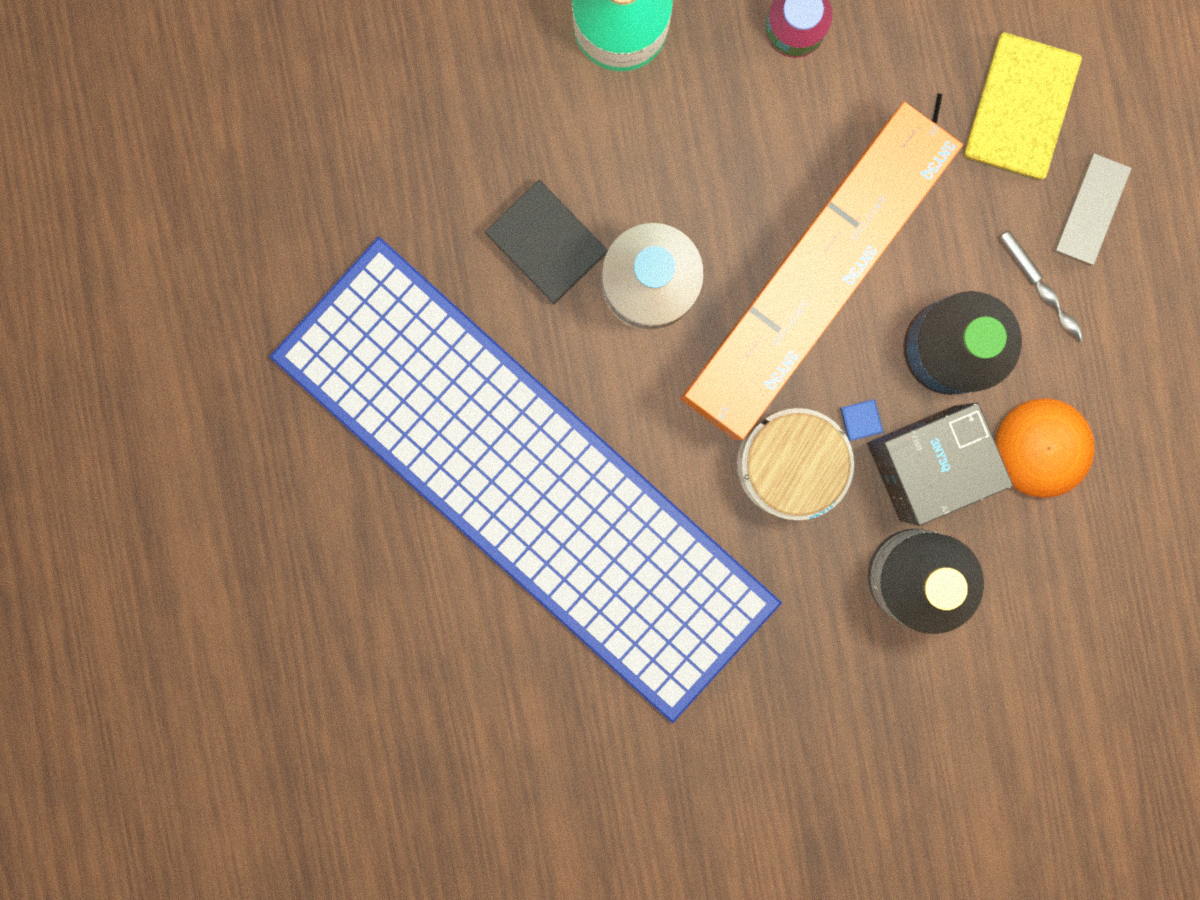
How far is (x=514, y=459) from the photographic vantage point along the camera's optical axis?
10.802 ft

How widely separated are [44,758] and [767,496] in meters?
0.626

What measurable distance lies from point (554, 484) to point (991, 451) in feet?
1.255

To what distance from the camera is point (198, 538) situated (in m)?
3.310

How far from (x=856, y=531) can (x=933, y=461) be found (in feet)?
0.720

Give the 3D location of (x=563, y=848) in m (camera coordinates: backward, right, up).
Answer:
(-3.310, -0.029, -0.318)

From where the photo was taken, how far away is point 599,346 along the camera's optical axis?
3309mm

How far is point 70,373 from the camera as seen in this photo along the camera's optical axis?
3.310 metres

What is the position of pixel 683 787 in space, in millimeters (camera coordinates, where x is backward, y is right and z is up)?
(-3310, 67, -269)

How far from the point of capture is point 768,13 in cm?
324.0

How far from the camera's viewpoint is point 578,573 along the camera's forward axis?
3.293 meters

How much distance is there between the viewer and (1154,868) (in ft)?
10.858

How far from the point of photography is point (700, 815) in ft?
10.858

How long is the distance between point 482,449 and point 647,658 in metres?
0.212
